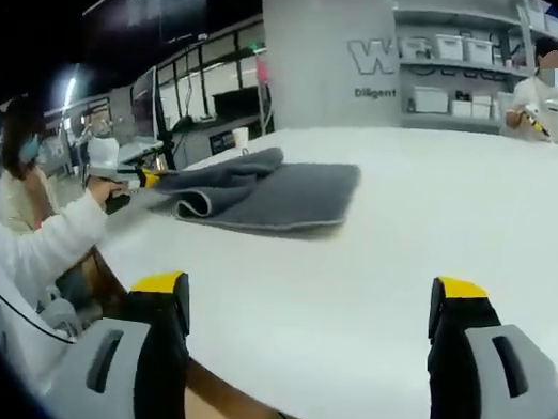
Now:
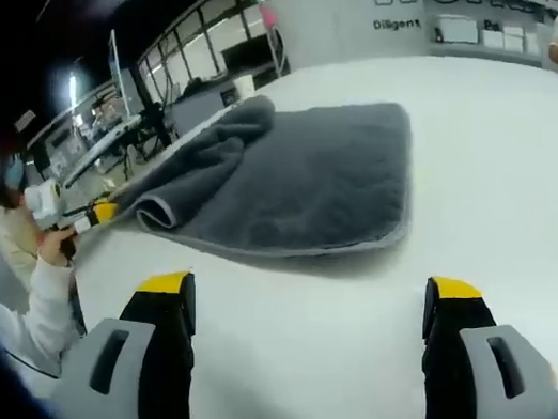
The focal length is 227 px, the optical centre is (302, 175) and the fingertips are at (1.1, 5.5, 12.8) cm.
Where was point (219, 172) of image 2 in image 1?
[243, 191]
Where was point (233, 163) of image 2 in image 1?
[252, 188]
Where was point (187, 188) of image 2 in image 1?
[222, 194]
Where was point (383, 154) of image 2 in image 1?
[338, 193]
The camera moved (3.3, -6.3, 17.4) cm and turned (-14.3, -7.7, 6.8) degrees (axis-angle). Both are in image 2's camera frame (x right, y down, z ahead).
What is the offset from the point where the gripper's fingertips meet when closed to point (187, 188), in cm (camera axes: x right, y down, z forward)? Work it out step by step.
Same point in image 1: (222, 194)
Lens distortion: too large to triangulate
Depth ≈ 24.8 cm
Right of the camera ≈ -13.8 cm
Down from the camera ≈ 1.6 cm
From the fingertips = (right, down, depth) - fingertips = (-13.8, 1.6, 24.8) - (1.1, 5.5, 12.8) = (-14.9, -3.9, 12.0) cm
Between the fingers? no
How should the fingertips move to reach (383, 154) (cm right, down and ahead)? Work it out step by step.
Same point in image 1: (338, 193)
Lens distortion: small
Without the rotation = (338, 193) rotated by (14.3, 7.7, -6.8) degrees = (370, 129)
Parallax in y = 129 - 154 = -25 px
Pixels from centre = 129 - 175 = -46 px
Depth = (focal length × move down - pixels from centre × move ahead) / parallax = (227 × (-6.3) - (-46) × 17.4) / (-25) = (-1430.1 - (-800.4)) / (-25) = -629.7 / (-25) = 25.2 cm
Right of the camera ≈ 9.5 cm
Down from the camera ≈ -2.4 cm
From the fingertips = (right, down, depth) - fingertips = (9.5, -2.4, 25.2) - (1.1, 5.5, 12.8) = (8.4, -7.9, 12.4) cm
Between the fingers? no
